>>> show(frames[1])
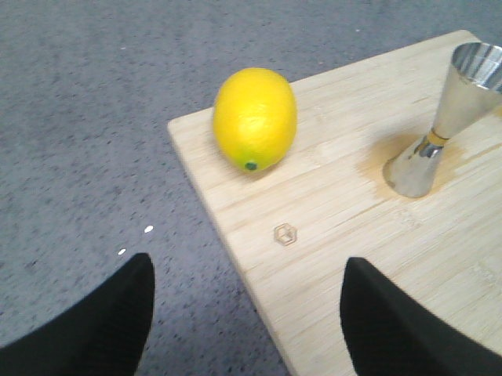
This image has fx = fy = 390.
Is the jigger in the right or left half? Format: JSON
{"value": "right"}
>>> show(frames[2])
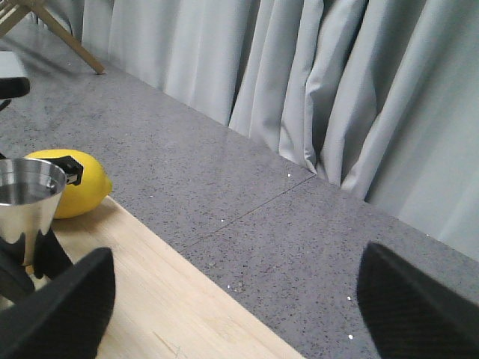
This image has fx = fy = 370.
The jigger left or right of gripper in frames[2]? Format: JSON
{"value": "left"}
